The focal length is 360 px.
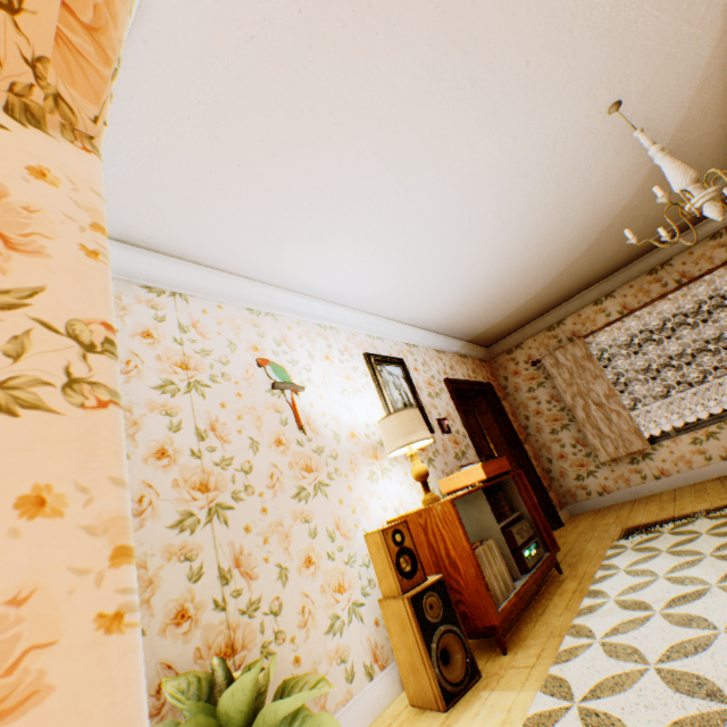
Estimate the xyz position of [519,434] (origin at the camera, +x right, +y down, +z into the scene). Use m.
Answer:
(2.71, 1.23, 6.31)

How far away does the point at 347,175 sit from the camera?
8.44ft

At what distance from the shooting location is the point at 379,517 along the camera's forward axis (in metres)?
3.01

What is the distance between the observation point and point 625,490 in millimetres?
5590

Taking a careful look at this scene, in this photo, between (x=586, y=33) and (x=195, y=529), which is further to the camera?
(x=586, y=33)

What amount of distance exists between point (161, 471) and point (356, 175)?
229 centimetres

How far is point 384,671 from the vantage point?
92.6 inches

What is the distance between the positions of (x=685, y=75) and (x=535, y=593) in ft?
14.3

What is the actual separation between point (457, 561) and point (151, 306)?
2.76 m

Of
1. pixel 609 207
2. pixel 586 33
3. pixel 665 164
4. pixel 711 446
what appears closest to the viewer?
pixel 586 33

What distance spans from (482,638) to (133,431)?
280cm

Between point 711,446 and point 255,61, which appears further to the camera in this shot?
point 711,446

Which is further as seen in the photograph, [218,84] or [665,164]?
[665,164]

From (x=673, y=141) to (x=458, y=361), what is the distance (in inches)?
140

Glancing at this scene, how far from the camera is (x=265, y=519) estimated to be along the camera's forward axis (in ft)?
7.55

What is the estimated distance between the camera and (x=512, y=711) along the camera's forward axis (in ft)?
5.81

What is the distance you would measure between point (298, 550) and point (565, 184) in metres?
3.91

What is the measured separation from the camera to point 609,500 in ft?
18.7

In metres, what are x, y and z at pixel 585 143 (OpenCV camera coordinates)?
(1.88, -1.86, 3.07)

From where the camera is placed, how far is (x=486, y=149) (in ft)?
9.12

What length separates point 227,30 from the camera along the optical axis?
167 cm

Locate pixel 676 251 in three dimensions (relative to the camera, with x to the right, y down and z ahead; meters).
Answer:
(4.64, -1.66, 5.39)

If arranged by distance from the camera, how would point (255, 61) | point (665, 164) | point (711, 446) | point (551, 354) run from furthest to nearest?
1. point (551, 354)
2. point (711, 446)
3. point (665, 164)
4. point (255, 61)
